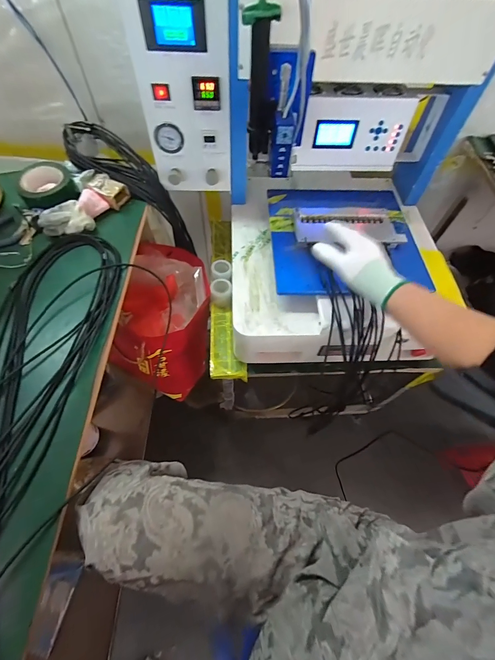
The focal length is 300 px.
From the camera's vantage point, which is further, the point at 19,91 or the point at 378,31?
the point at 19,91

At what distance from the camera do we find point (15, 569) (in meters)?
0.33

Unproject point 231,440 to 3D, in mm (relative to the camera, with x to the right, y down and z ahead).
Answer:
(-55, 376, 1016)

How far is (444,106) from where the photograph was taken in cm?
58.1

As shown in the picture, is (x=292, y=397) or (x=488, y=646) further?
(x=292, y=397)

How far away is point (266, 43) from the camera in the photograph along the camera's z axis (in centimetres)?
38.5

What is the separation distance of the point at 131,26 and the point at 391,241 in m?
0.56

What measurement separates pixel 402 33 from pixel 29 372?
0.77m

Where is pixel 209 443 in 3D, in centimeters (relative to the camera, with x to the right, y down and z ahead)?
(-12.7, 37.9, 100.1)

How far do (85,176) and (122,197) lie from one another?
90 mm

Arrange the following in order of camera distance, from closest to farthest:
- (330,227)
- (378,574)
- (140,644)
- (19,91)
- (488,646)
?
1. (488,646)
2. (378,574)
3. (330,227)
4. (19,91)
5. (140,644)

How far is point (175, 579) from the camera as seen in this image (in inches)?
13.50

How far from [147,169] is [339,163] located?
0.42m

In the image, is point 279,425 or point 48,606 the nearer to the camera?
point 48,606

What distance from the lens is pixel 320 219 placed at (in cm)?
62.1

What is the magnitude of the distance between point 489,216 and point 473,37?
0.63m

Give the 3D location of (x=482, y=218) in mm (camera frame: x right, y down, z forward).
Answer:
(762, -362, 966)

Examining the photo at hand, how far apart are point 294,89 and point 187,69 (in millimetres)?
214

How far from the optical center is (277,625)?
35.0 cm

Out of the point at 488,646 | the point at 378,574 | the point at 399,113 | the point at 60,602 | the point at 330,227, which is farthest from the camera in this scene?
the point at 60,602

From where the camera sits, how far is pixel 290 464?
1006 mm

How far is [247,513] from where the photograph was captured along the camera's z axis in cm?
39.2

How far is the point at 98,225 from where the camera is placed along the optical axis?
60.0cm
